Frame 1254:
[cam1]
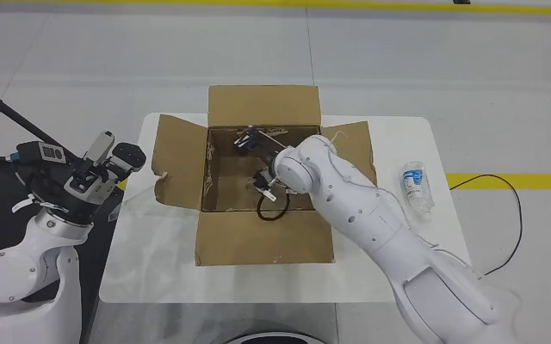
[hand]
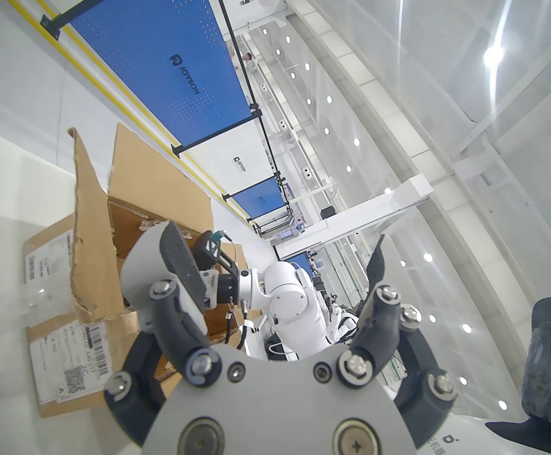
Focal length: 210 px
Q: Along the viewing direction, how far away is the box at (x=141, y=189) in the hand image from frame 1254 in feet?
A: 1.0
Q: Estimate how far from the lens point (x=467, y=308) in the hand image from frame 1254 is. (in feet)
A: 18.1
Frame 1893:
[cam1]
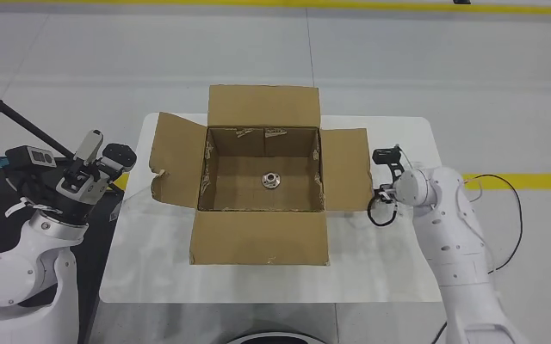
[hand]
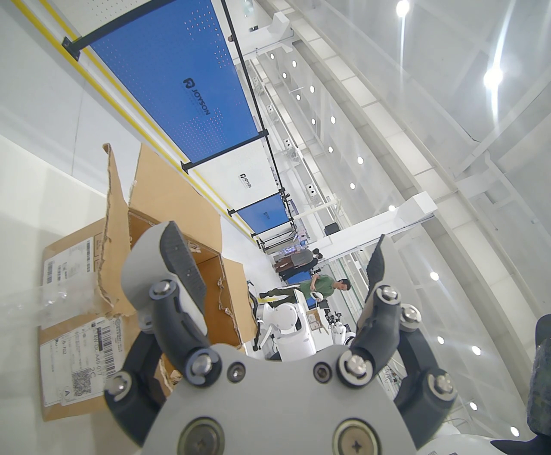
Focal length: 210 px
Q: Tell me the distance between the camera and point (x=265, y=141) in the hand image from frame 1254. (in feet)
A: 9.4
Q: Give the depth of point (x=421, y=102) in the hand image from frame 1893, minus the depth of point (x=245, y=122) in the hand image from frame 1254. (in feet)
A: 8.5
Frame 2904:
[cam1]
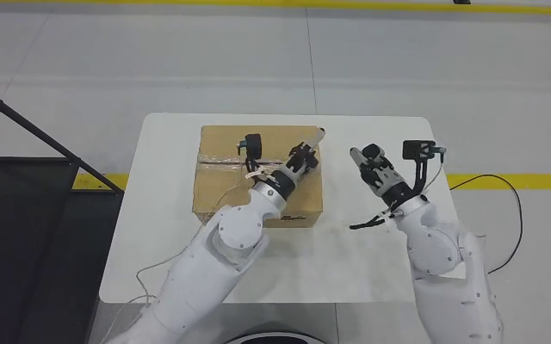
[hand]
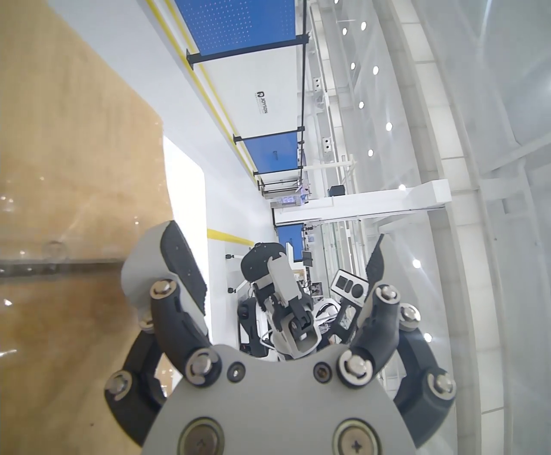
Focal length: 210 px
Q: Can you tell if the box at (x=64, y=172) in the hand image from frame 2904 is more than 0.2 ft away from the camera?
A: Yes
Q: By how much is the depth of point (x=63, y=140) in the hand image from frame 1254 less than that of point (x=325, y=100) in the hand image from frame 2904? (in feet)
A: 17.8
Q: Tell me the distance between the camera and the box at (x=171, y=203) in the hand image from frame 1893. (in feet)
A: 1.3
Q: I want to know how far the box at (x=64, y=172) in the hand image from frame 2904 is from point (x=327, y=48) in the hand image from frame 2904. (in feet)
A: 29.2
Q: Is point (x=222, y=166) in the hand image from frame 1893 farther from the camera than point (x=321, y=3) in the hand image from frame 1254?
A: No
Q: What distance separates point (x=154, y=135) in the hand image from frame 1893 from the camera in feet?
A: 6.8
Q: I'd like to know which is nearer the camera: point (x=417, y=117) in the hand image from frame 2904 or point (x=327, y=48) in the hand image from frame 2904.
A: point (x=417, y=117) in the hand image from frame 2904
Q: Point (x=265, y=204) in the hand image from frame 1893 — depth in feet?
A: 13.0
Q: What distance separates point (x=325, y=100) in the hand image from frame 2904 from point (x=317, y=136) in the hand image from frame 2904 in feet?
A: 4.0
